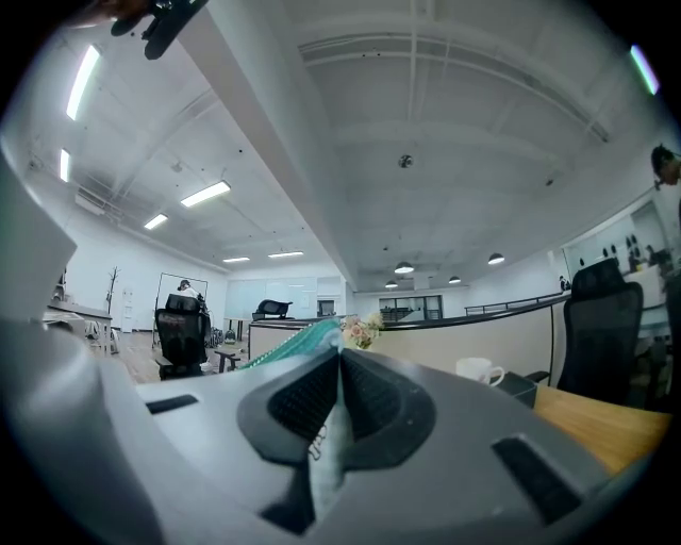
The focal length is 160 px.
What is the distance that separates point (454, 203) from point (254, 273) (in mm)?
6722

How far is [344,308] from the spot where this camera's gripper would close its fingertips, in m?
5.205

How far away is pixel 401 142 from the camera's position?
196.9cm

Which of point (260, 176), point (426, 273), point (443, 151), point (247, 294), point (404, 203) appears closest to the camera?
point (443, 151)

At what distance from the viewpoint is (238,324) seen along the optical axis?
453.7 cm

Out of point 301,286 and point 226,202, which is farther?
point 301,286

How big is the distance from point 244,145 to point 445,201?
13.532 feet

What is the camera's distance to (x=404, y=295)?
5.937 m

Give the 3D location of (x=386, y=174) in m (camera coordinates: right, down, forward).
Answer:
(0.851, -1.712, 2.586)

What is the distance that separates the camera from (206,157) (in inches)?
82.33

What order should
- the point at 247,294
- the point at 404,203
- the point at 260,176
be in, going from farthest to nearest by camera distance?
1. the point at 247,294
2. the point at 404,203
3. the point at 260,176

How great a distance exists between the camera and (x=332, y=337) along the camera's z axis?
11.3cm

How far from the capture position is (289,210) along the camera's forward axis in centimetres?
391.9

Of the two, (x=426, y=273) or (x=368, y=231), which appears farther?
(x=426, y=273)

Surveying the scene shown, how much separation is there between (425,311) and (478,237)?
3.173 m

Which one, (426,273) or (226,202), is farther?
(426,273)

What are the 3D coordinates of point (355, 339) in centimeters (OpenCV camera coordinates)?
(5.6, 24.2, 52.6)

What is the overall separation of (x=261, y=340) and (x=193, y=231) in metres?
5.747

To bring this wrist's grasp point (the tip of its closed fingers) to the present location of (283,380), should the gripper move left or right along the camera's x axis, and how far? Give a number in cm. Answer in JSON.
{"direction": "left", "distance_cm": 1.9}

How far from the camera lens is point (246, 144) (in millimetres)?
2099

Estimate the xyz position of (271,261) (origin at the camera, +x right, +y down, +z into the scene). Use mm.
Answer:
(-2572, -289, 5821)

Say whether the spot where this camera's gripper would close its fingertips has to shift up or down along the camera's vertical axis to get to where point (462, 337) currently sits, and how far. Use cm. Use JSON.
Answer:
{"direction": "down", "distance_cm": 25.2}

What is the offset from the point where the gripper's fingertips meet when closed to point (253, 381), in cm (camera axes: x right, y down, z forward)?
(-3.2, -0.2, -4.8)

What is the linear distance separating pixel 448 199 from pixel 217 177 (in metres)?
4.933

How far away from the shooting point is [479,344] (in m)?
0.547

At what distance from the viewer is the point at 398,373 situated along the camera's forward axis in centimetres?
6.9

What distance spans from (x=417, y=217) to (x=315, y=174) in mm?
2984
